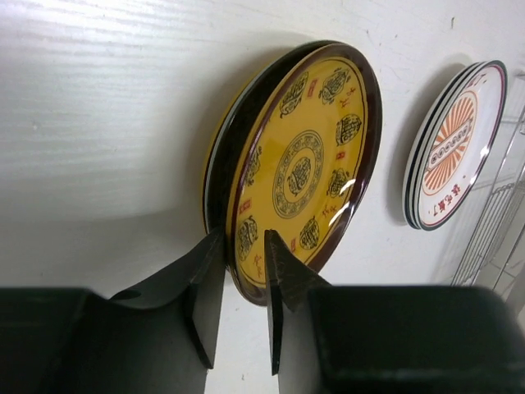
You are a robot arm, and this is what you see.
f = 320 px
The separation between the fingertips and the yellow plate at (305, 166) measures 8 centimetres.
